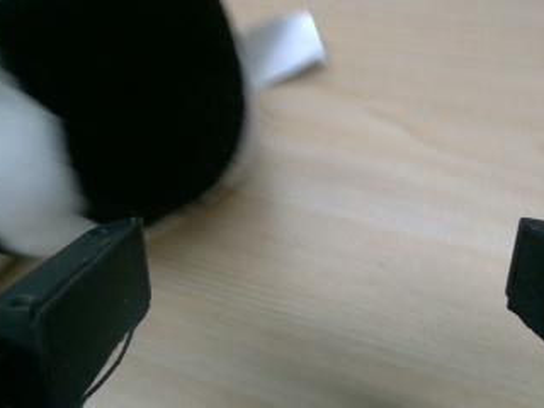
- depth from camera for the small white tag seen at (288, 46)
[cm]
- 24.2 cm
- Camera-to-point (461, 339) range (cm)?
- 14.0 cm
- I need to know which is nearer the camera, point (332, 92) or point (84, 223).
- Point (84, 223)
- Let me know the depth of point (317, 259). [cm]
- 16.4 cm
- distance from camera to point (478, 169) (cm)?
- 17.9 cm
